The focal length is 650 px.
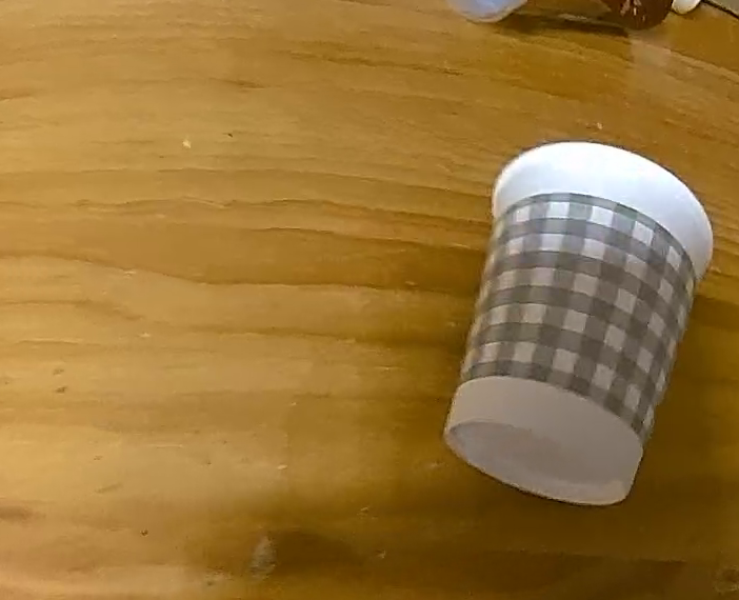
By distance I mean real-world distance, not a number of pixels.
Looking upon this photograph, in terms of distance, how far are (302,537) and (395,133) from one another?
0.165 metres

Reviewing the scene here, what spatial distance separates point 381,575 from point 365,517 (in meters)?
0.017

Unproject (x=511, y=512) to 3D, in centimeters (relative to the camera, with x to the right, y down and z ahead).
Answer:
(4.3, 6.1, 18.2)

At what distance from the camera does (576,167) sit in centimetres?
17.2

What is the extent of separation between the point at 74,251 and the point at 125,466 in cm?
8.3

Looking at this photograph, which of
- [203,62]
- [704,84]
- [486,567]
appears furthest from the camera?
[704,84]

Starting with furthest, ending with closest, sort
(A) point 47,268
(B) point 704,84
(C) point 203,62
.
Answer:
(B) point 704,84 > (C) point 203,62 > (A) point 47,268

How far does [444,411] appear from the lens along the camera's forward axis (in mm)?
196

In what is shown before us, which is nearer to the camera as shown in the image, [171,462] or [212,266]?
[171,462]

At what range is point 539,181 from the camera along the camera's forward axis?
0.179 metres

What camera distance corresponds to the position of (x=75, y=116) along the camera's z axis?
0.807 feet

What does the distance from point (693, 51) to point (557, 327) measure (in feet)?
1.038

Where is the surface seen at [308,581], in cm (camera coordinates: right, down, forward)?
(-1.6, 7.5, 16.2)

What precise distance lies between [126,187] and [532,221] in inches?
5.65

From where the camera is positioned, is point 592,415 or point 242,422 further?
point 242,422

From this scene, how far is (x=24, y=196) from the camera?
0.724 ft

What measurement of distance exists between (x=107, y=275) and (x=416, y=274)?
0.104 metres

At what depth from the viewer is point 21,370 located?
0.183 meters

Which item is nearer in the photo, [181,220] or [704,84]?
[181,220]

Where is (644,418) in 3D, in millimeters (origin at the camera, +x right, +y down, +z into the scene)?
(70, 27, 153)

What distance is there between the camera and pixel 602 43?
336 mm

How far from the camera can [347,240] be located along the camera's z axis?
0.741 ft

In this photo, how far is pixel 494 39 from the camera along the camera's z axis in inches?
12.35
